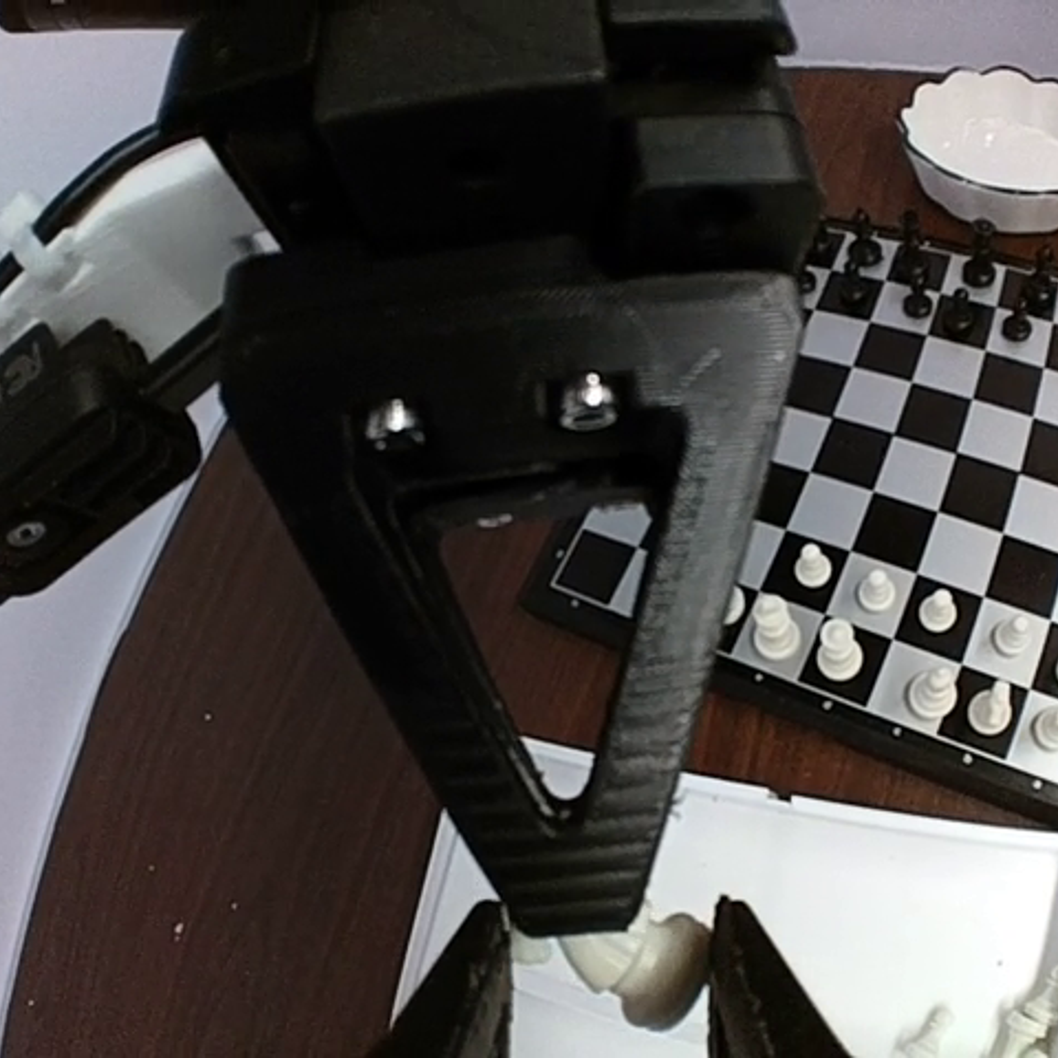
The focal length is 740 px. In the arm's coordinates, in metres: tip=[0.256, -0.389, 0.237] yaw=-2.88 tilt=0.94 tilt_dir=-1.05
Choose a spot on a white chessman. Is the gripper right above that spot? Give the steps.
White chessman: pixel (655, 968)
Spot straight below the gripper: (612, 935)
Gap right in the image: about 0.007 m
Gap up in the image: about -0.004 m
Image right, in the arm's axes = (cos(yaw), sin(yaw)) = (cos(-2.88), sin(-2.88)) = (-0.966, -0.259)
Image up, in the arm's axes = (-sin(yaw), cos(yaw)) = (0.259, -0.966)
Move = gap right * image right + gap up * image up = 0.007 * (-0.966, -0.259) + (-0.004) * (0.259, -0.966) = (-0.008, 0.002) m
New position = tip + move = (0.256, -0.389) + (-0.008, 0.002) = (0.248, -0.387) m
Distance to move = sqrt((-0.008)^2 + 0.002^2) = 0.008 m
Lined up (within 0.02 m)? 0.008 < 0.02, so yes
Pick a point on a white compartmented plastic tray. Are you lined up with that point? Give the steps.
White compartmented plastic tray: pixel (900, 915)
Spot straight below the gripper: (612, 935)
Gap right in the image: about 0.046 m
Gap up in the image: about -0.007 m (as if seen from straight overhead; perspective puts the point's pixel above the landing spot)
Image right, in the arm's axes = (cos(yaw), sin(yaw)) = (cos(-2.88), sin(-2.88)) = (-0.966, -0.259)
Image up, in the arm's axes = (-sin(yaw), cos(yaw)) = (0.259, -0.966)
Move = gap right * image right + gap up * image up = 0.046 * (-0.966, -0.259) + (-0.007) * (0.259, -0.966) = (-0.046, -0.005) m
New position = tip + move = (0.256, -0.389) + (-0.046, -0.005) = (0.210, -0.394) m
Distance to move = sqrt((-0.046)^2 + (-0.005)^2) = 0.046 m
Lined up (within 0.02 m)? 0.046 >= 0.02, so no
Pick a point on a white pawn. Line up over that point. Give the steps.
White pawn: pixel (776, 633)
Spot straight below the gripper: (612, 935)
Gap right in the image: about 0.006 m
Gap up in the image: about 0.113 m
Image right, in the arm's axes = (cos(yaw), sin(yaw)) = (cos(-2.88), sin(-2.88)) = (-0.966, -0.259)
Image up, in the arm's axes = (-sin(yaw), cos(yaw)) = (0.259, -0.966)
Move = gap right * image right + gap up * image up = 0.006 * (-0.966, -0.259) + 0.113 * (0.259, -0.966) = (0.023, -0.111) m
New position = tip + move = (0.256, -0.389) + (0.023, -0.111) = (0.279, -0.500) m
Distance to move = sqrt(0.023^2 + (-0.111)^2) = 0.113 m
Lined up before the move (within 0.02 m)? 0.113 >= 0.02, so no
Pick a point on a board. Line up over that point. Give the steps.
Board: pixel (988, 472)
Spot straight below the gripper: (612, 935)
Gap right in the image: about 0.113 m
Gap up in the image: about 0.178 m
Image right, in the arm's axes = (cos(yaw), sin(yaw)) = (cos(-2.88), sin(-2.88)) = (-0.966, -0.259)
Image up, in the arm's axes = (-sin(yaw), cos(yaw)) = (0.259, -0.966)
Move = gap right * image right + gap up * image up = 0.113 * (-0.966, -0.259) + 0.178 * (0.259, -0.966) = (-0.063, -0.201) m
New position = tip + move = (0.256, -0.389) + (-0.063, -0.201) = (0.193, -0.590) m
Distance to move = sqrt((-0.063)^2 + (-0.201)^2) = 0.211 m
Lined up before the move (within 0.02 m)? 0.211 >= 0.02, so no
